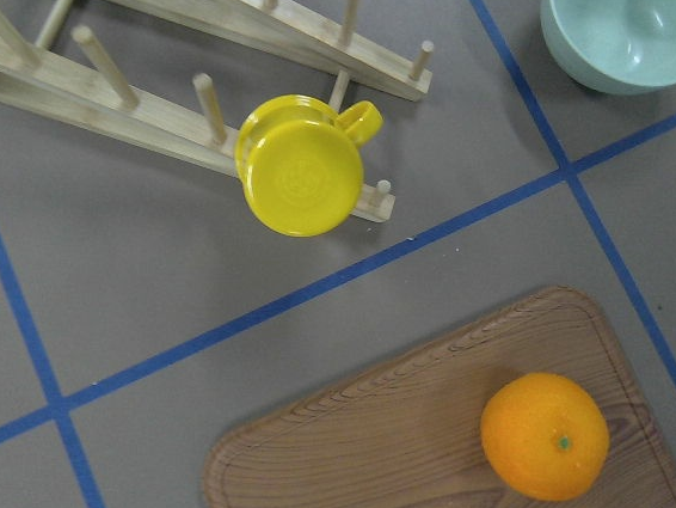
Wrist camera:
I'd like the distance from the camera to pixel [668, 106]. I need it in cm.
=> I'd estimate 45 centimetres.
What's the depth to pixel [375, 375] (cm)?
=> About 38 centimetres.
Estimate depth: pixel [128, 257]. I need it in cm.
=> I'd estimate 39 centimetres.
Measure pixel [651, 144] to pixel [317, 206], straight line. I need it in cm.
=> About 30 centimetres.
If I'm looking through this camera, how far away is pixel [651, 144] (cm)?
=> Approximately 44 centimetres.
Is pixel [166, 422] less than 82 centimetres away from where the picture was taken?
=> yes
